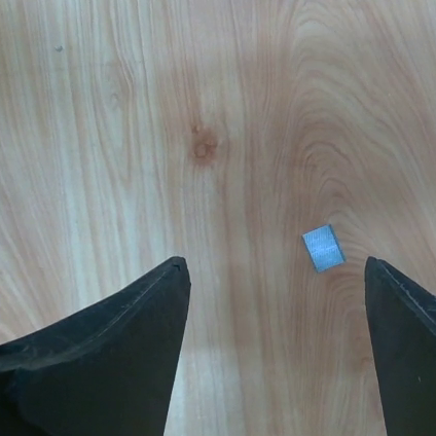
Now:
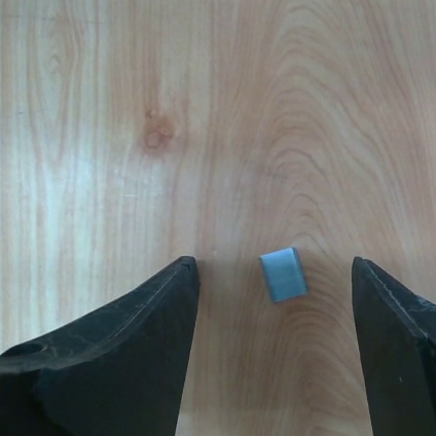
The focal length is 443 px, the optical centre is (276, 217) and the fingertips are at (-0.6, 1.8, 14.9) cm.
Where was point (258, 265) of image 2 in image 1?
[301, 243]
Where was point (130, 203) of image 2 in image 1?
[189, 204]
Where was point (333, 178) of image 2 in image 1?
[356, 161]
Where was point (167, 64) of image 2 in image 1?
[204, 86]
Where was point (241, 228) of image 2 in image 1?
[283, 214]
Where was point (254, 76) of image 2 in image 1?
[277, 85]
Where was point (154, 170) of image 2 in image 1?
[206, 175]
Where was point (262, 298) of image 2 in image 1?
[308, 269]
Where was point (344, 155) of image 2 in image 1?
[363, 140]
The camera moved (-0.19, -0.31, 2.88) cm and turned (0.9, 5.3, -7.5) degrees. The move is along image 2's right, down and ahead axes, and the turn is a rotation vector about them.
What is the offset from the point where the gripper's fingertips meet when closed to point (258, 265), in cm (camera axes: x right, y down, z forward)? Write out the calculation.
In image 1: (301, 243)
Lens distortion: small
With the camera's turn undone = (301, 243) rotated by (-0.9, -5.3, 7.5) degrees = (256, 250)
Disparity in y = 250 - 265 = -15 px
Pixels from centre = 250 - 217 = 33 px
Depth = (focal length * move down - pixels from centre * move ahead) / disparity = (443 * (-0.31) - 33 * 2.88) / (-15) = (-137.33 - 95.04) / (-15) = -232.37 / (-15) = 15.5 cm
Right of the camera = (x - centre x) * depth / focal length = (258 - 276) * 15.5 / 443 = -0.6 cm
Down from the camera = (y - centre y) * depth / focal length = (265 - 217) * 15.5 / 443 = 1.7 cm
From the fingertips = (right, down, depth) - fingertips = (-0.6, 1.7, 15.5) - (-0.6, 1.8, 14.9) = (0.0, -0.1, 0.6) cm
Between the fingers? yes
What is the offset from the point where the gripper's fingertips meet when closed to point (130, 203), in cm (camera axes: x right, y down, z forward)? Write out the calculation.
In image 1: (189, 204)
Lens distortion: small
With the camera's turn undone = (189, 204) rotated by (-0.9, -5.3, 7.5) degrees = (148, 197)
Disparity in x = 148 - 130 = 18 px
Pixels from centre = 148 - 276 = -128 px
Depth = (focal length * move right - pixels from centre * move ahead) / disparity = (443 * (-0.19) - (-128) * 2.88) / 18 = (-84.17 - (-368.64)) / 18 = 284.47 / 18 = 15.8 cm
Right of the camera = (x - centre x) * depth / focal length = (130 - 276) * 15.8 / 443 = -5.2 cm
Down from the camera = (y - centre y) * depth / focal length = (203 - 217) * 15.8 / 443 = -0.5 cm
From the fingertips = (right, down, depth) - fingertips = (-5.2, -0.5, 15.8) - (-0.6, 1.8, 14.9) = (-4.6, -2.3, 0.9) cm
Between the fingers? no
